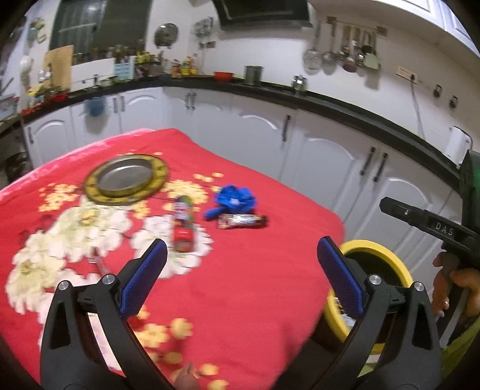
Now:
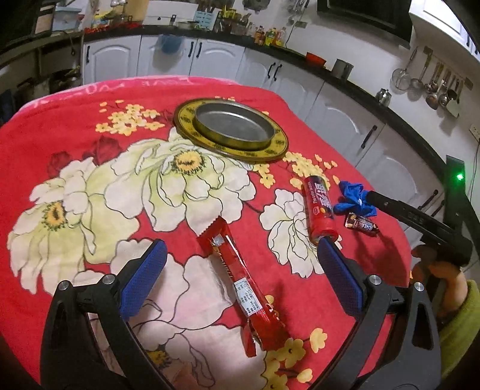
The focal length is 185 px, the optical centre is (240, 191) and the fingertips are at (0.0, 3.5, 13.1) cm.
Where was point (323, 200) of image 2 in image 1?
[180, 215]
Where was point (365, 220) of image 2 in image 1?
[243, 216]
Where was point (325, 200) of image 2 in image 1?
[182, 213]
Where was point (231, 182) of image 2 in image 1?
[114, 223]
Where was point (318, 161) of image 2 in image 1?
[198, 179]
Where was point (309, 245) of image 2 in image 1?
[172, 253]
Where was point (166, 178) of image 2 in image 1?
[75, 231]
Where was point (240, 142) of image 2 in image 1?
[122, 191]
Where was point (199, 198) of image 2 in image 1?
[93, 239]
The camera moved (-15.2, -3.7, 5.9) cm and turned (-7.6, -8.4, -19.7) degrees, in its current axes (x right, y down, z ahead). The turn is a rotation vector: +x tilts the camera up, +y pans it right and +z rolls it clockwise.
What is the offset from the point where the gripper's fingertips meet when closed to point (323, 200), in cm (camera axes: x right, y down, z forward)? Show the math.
Same point in image 1: (180, 215)
Lens distortion: too large to triangulate
Depth by eye ~ 21.1 cm
Right of the camera ~ 10.2 cm
Down from the camera ~ 1.2 cm
From the fingertips = (right, down, depth) - fingertips = (10.2, 1.2, 21.1) - (0.0, 3.5, 13.1) = (10.2, -2.3, 8.0) cm
Would the fingertips close on that exact spot? no
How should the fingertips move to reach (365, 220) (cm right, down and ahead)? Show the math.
Same point in image 1: (243, 216)
Lens distortion: too large to triangulate
Depth by eye ~ 23.1 cm
Right of the camera ~ 19.1 cm
Down from the camera ~ 4.5 cm
From the fingertips = (right, down, depth) - fingertips = (19.1, 4.5, 23.1) - (0.0, 3.5, 13.1) = (19.1, 1.0, 10.0) cm
Would the fingertips close on that exact spot? no
